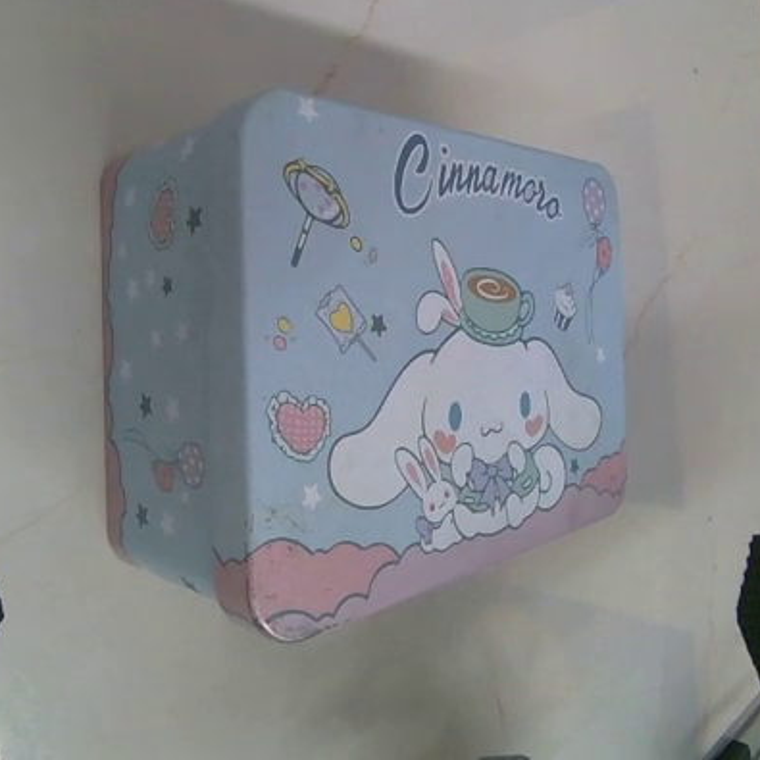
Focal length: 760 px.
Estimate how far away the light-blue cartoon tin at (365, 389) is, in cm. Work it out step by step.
Real size ≈ 12.7 cm
Edge pixels: (360, 109), (369, 613)
Size in pixels = sqrt((369 - 360)^2 + (613 - 109)^2) = 504 px
Depth = focal length * real size / size in pixels = 760 * 12.7 / 504 = 19.2 cm
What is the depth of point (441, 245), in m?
0.213
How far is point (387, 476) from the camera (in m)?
0.195
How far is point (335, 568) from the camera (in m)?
0.181
